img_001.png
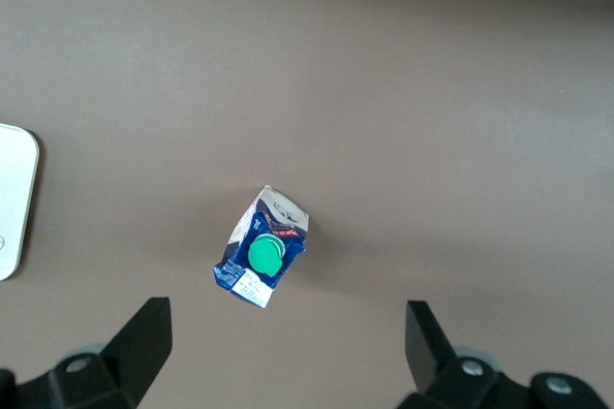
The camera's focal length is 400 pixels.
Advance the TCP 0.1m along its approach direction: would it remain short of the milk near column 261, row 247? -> Yes
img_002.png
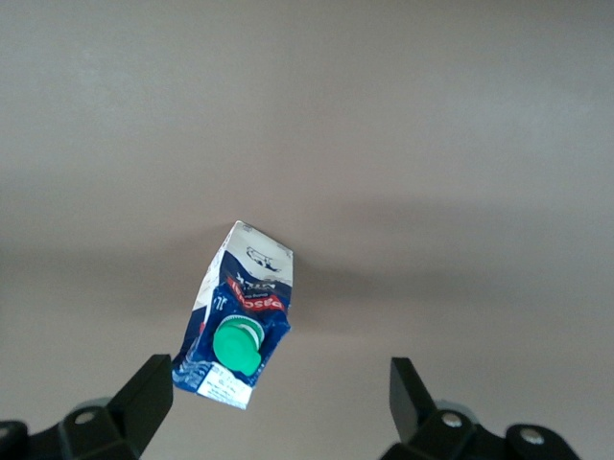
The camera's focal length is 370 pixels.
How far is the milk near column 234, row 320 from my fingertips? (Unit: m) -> 0.095m
